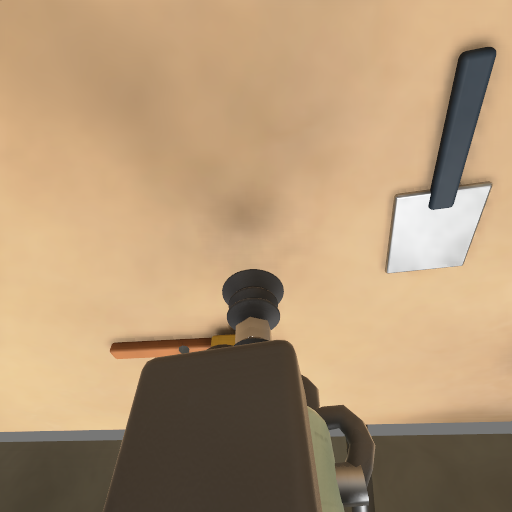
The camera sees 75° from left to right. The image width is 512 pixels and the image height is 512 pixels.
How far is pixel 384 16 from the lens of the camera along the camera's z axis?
3.81 inches

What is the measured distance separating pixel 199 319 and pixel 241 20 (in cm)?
16.2

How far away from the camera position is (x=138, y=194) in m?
0.14

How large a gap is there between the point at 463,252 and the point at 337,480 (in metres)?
0.13

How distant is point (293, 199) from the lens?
14.4 cm

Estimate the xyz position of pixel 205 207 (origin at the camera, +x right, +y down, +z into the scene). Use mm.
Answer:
(-22, -22, 148)

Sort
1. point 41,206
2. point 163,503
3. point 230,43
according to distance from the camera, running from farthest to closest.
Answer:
point 41,206, point 230,43, point 163,503

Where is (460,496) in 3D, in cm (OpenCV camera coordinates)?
(155.5, 182.9, 253.1)

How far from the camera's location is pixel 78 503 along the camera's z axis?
284.2cm

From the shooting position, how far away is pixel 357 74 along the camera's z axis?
10.8 cm

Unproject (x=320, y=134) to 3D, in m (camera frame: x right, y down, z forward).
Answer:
(0.024, -0.045, 0.123)

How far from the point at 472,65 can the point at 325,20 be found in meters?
0.05

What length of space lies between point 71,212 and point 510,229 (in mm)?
202

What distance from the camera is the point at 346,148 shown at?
12.7 cm

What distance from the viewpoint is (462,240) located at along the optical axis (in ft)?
0.51

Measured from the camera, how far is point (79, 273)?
18.3 centimetres

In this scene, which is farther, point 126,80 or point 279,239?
point 279,239

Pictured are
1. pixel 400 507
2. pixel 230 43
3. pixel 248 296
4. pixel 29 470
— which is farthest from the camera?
pixel 29 470

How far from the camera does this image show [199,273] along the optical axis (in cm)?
18.0

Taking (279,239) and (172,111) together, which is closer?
(172,111)

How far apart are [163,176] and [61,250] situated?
0.248 ft

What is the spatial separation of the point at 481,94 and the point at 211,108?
89 mm
